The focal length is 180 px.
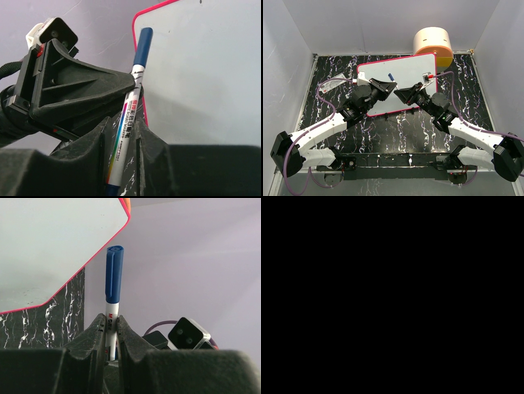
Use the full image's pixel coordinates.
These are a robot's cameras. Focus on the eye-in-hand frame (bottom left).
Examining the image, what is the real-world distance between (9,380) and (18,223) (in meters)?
0.199

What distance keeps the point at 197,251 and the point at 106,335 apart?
0.669 meters

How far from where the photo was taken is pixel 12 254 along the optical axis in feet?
0.672

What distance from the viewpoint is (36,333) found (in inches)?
17.22

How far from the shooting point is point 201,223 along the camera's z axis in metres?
0.726

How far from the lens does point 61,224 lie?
228 millimetres

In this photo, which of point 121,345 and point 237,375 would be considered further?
point 121,345

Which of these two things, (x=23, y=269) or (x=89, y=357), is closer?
(x=89, y=357)

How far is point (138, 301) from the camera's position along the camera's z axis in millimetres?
730

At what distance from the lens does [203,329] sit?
0.811 feet

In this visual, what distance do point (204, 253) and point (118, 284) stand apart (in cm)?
67.1

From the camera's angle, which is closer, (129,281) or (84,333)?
(84,333)

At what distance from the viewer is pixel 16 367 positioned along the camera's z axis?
3.0cm

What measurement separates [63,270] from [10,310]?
0.429ft

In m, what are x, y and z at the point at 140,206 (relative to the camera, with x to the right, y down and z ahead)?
(0.042, -0.390, 0.779)

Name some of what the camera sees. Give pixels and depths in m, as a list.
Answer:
- blue cap (114, 275): 0.124 m

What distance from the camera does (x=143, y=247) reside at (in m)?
0.754

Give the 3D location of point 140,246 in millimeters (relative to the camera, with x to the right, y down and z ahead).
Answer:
(40, -210, 757)
